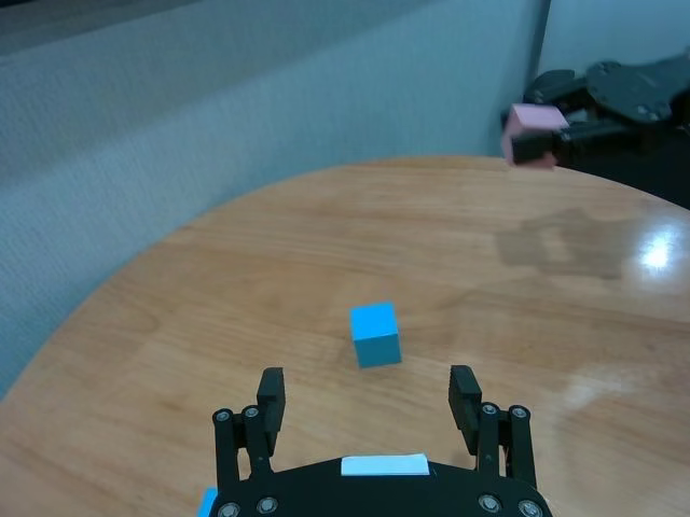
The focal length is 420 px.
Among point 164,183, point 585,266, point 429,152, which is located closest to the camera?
point 585,266

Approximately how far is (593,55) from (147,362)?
4.174ft

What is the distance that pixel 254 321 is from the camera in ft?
1.148

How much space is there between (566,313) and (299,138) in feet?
1.425

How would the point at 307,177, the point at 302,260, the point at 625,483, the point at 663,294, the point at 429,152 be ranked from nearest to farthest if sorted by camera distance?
the point at 625,483 < the point at 663,294 < the point at 302,260 < the point at 307,177 < the point at 429,152

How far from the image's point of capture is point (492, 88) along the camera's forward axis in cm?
106.4

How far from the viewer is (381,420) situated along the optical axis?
0.856ft

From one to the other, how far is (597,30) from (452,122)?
492 mm

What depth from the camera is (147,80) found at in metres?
0.422

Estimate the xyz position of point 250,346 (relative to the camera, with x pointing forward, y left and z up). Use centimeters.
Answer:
(32.9, 6.9, -6.5)

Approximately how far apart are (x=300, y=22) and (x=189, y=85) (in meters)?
0.188

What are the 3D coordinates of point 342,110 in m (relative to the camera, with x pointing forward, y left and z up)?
(0.658, -0.003, 0.238)

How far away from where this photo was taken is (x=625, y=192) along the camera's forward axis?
0.399 m

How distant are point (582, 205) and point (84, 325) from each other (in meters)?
0.476

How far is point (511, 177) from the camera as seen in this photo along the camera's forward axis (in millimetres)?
456

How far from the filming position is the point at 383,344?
0.919 feet

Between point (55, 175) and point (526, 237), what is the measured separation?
0.430 metres

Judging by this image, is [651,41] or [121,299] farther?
[651,41]

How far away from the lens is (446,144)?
96.2cm

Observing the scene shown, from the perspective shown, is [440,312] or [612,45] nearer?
[440,312]

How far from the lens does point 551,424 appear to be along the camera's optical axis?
0.789ft

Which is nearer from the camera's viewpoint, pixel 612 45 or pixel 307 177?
pixel 307 177

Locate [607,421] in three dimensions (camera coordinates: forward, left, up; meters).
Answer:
(0.236, -0.151, -0.090)
